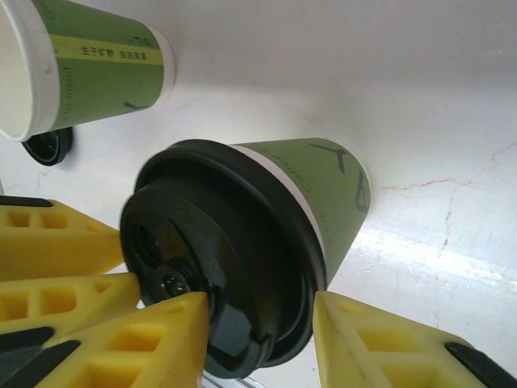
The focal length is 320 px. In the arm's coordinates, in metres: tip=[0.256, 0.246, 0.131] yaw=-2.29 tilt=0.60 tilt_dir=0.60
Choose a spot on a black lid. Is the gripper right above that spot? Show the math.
Black lid: at (211, 224)
Spot straight below the gripper: (261, 307)
Offset right in the picture ~ -0.012 m
Offset up in the picture ~ 0.026 m
Picture right, in the arm's axes = (cos(yaw), sin(yaw)) = (cos(-2.29), sin(-2.29)) = (-0.659, -0.752)
Picture up, in the arm's axes = (-sin(yaw), cos(yaw)) = (0.752, -0.659)
Move = offset right * picture right + offset up * picture up = -0.012 * (-0.659, -0.752) + 0.026 * (0.752, -0.659) = (0.027, -0.008) m
Goal = tip + move = (0.256, 0.246) + (0.027, -0.008) = (0.283, 0.238) m
Distance to move = sqrt(0.027**2 + (-0.008)**2) = 0.028 m
Lined up (within 0.02 m)? 0.028 >= 0.02, so no
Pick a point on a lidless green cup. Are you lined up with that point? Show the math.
Lidless green cup: at (79, 64)
Spot straight below the gripper: (261, 307)
Offset right in the picture ~ -0.150 m
Offset up in the picture ~ 0.074 m
Picture right, in the arm's axes = (cos(yaw), sin(yaw)) = (cos(-2.29), sin(-2.29)) = (-0.659, -0.752)
Picture up, in the arm's axes = (-sin(yaw), cos(yaw)) = (0.752, -0.659)
Move = offset right * picture right + offset up * picture up = -0.150 * (-0.659, -0.752) + 0.074 * (0.752, -0.659) = (0.154, 0.064) m
Goal = tip + move = (0.256, 0.246) + (0.154, 0.064) = (0.410, 0.310) m
Distance to move = sqrt(0.154**2 + 0.064**2) = 0.167 m
Lined up (within 0.02 m)? 0.167 >= 0.02, so no
